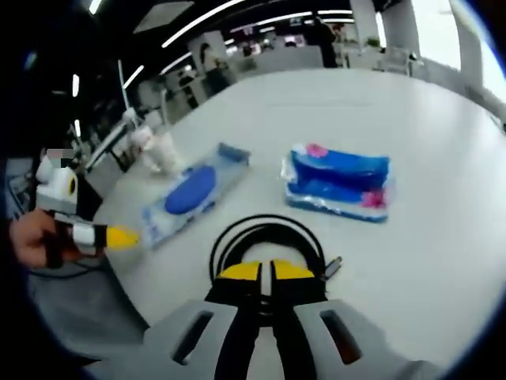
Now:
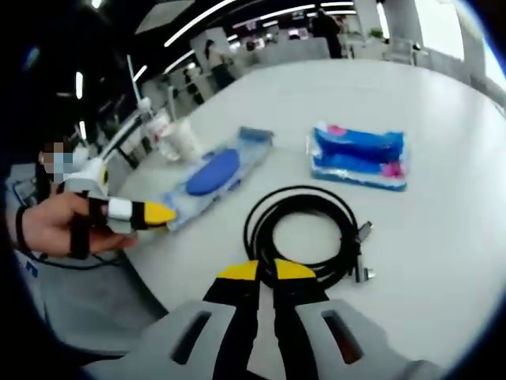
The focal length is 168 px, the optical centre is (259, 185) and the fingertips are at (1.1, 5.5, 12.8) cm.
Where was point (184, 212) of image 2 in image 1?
[161, 230]
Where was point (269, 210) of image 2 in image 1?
[237, 239]
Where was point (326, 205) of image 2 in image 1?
[294, 239]
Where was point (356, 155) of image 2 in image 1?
[335, 181]
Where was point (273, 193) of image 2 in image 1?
[242, 221]
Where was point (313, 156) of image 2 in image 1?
[287, 181]
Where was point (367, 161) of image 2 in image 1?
[346, 188]
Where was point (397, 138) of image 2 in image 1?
[381, 165]
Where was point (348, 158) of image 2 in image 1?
[325, 185]
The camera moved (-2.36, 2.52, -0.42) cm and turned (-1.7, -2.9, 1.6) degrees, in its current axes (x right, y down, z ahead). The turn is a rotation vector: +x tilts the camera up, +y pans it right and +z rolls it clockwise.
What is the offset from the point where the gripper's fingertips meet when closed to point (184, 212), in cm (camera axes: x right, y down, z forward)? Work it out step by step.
In image 1: (161, 230)
Lens distortion: too large to triangulate
Depth by eye ≈ 22.2 cm
Right of the camera ≈ -10.8 cm
Down from the camera ≈ 3.8 cm
Offset = (right, down, depth) - fingertips = (-10.8, 3.8, 22.2) - (1.1, 5.5, 12.8) = (-11.9, -1.7, 9.4) cm
Between the fingers? no
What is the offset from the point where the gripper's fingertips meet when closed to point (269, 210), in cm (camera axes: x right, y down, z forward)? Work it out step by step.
In image 1: (237, 239)
Lens distortion: small
Without the rotation = (237, 239) rotated by (1.7, 2.9, -1.6) degrees = (247, 234)
Parallax in y = 234 - 210 = 24 px
Pixels from centre = 234 - 185 = 49 px
Depth = (focal length · move down - pixels from centre · move ahead) / parallax = (168 · 2.52 - 49 · (-0.42)) / 24 = (423.36 - (-20.58)) / 24 = 443.94 / 24 = 18.5 cm
Right of the camera = (x - centre x) · depth / focal length = (269 - 259) · 18.5 / 168 = 1.1 cm
Down from the camera = (y - centre y) · depth / focal length = (210 - 185) · 18.5 / 168 = 2.8 cm
Offset = (right, down, depth) - fingertips = (1.1, 2.8, 18.5) - (1.1, 5.5, 12.8) = (0.0, -2.7, 5.7) cm
Between the fingers? no
